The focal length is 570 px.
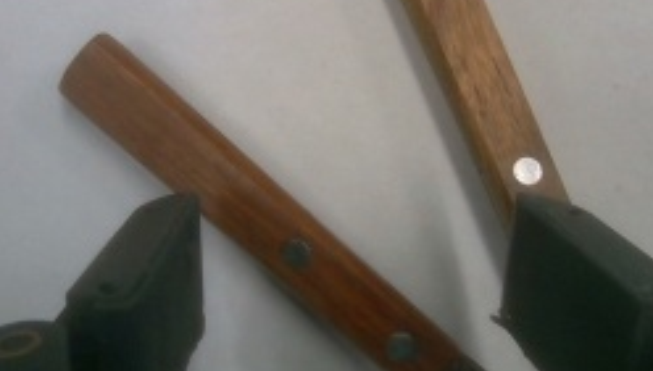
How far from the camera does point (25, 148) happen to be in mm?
123

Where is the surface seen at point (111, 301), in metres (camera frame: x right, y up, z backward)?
(-0.025, -0.014, -0.066)

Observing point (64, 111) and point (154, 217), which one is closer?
point (154, 217)

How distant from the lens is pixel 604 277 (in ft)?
0.25

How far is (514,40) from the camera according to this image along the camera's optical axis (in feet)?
0.45

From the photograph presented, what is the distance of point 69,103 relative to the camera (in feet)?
0.41

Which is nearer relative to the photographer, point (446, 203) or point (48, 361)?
point (48, 361)

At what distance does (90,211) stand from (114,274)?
0.06m

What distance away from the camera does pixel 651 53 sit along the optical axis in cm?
14.0

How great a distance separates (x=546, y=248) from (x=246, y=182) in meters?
0.06

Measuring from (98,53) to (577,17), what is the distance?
0.11 metres

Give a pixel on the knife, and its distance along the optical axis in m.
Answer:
(272, 246), 0.113 m

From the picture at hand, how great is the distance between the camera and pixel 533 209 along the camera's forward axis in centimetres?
9.3

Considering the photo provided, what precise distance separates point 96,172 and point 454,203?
80 millimetres

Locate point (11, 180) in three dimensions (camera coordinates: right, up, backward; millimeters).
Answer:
(-69, 1, -122)

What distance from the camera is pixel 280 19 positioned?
13.4 centimetres

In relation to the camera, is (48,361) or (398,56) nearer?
(48,361)

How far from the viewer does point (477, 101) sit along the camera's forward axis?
0.404 ft

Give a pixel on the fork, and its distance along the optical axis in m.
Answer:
[475, 74], 0.124 m
